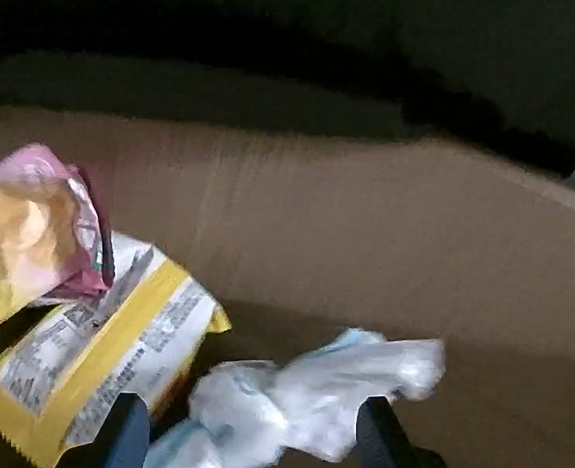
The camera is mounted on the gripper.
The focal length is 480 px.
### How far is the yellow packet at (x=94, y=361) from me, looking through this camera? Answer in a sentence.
I'd estimate 0.160m.

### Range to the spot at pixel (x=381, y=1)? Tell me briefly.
Around 0.136m.

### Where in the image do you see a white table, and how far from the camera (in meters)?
This image doesn't seem to have a white table in it.

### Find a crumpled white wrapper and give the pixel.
(x=288, y=407)

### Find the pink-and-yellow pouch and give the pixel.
(x=9, y=252)

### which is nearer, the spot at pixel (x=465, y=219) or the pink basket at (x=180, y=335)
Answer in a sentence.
I don't see the pink basket anywhere in the frame.

